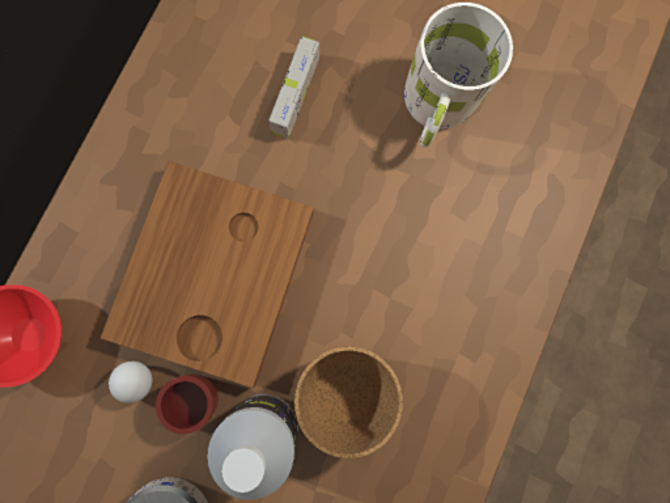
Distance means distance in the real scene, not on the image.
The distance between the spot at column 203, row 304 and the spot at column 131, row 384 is 9.9cm.
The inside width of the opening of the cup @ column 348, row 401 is 9.0cm.
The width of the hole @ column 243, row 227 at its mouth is 3.0cm.
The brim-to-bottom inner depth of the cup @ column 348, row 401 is 7.0cm.
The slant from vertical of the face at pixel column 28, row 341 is 90°.
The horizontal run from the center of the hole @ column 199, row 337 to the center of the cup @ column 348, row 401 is 15.4cm.
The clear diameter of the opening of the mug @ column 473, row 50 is 8.0cm.
